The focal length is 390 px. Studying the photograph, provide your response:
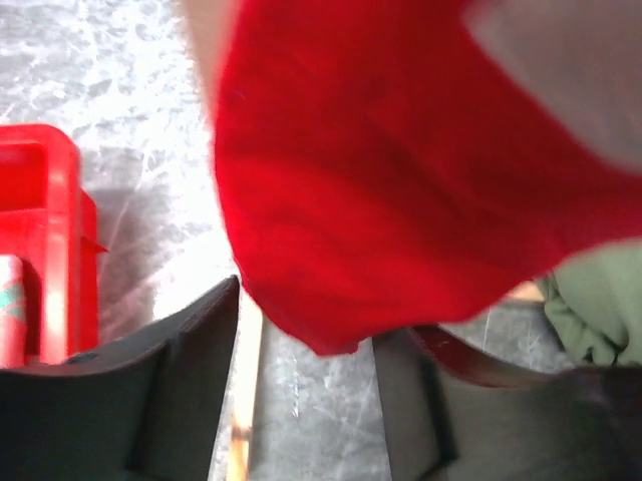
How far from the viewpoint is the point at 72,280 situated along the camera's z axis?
0.203m

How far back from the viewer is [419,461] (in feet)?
0.252

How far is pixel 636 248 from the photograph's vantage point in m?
0.223

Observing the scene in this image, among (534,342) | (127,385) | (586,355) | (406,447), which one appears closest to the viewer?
(127,385)

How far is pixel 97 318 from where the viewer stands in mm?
267

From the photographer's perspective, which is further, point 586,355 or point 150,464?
point 586,355

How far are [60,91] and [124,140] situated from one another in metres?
0.069

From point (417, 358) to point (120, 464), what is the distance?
0.192 ft

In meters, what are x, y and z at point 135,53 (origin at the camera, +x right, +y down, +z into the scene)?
(-0.156, -0.161, 0.331)

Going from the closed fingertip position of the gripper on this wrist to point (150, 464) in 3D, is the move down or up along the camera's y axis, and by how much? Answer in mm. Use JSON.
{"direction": "down", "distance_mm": 26}

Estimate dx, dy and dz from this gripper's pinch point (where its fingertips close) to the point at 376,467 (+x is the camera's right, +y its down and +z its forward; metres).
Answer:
(0.044, 0.134, 0.114)

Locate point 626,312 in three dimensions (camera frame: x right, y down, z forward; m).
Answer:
(0.180, 0.041, 0.228)

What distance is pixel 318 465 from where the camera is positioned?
259 millimetres

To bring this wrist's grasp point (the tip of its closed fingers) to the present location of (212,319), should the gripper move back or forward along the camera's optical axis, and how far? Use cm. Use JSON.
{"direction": "back", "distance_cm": 3.7}

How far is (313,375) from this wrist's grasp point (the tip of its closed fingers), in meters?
0.146

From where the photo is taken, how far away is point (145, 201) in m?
0.295

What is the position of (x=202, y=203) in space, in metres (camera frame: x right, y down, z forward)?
(-0.090, -0.030, 0.300)

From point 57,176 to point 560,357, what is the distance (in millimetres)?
362

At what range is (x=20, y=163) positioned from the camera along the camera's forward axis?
0.231 meters

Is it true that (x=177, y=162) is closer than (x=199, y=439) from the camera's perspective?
No

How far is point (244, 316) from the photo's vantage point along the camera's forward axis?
0.849ft

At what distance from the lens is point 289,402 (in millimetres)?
268

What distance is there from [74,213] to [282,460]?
198 mm

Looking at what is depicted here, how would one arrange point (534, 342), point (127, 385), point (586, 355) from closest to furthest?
point (127, 385)
point (586, 355)
point (534, 342)

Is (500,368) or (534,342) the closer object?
(500,368)

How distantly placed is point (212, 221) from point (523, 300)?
236mm

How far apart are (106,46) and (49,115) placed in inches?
3.05
